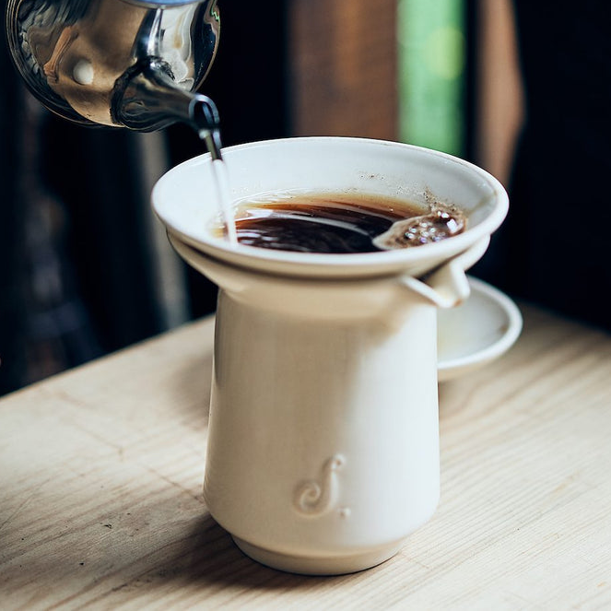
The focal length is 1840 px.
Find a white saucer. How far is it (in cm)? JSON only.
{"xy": [475, 330], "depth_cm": 81.8}
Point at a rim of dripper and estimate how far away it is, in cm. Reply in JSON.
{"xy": [370, 180], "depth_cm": 68.6}
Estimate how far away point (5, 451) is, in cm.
73.4
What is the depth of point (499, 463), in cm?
73.4
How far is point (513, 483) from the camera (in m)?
0.72
